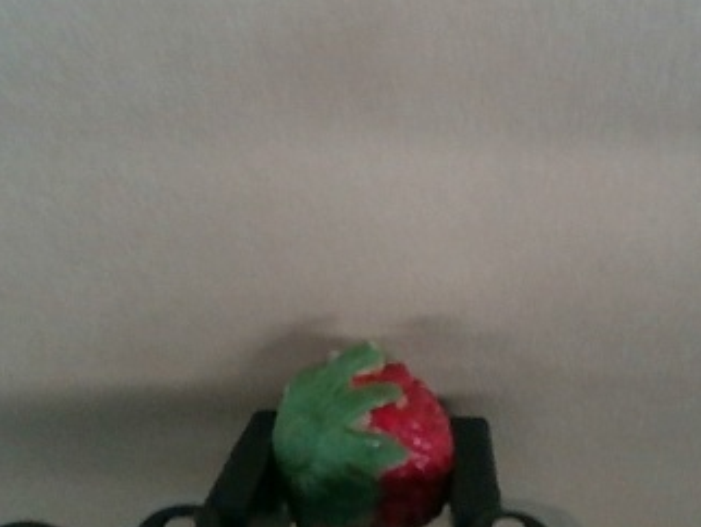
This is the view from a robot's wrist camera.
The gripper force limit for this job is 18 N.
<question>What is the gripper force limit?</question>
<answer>The gripper force limit is 18 N.</answer>
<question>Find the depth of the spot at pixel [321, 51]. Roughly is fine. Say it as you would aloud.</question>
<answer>Fourteen centimetres.</answer>
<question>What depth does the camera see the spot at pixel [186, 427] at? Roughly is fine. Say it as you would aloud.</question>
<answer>Sixteen centimetres.</answer>
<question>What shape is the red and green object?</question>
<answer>Rounded, like a strawberry</answer>
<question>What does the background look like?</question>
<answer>It is a plain, beige-grey surface with soft shadows.</answer>
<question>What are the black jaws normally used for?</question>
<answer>They are used for gripping and holding objects.</answer>
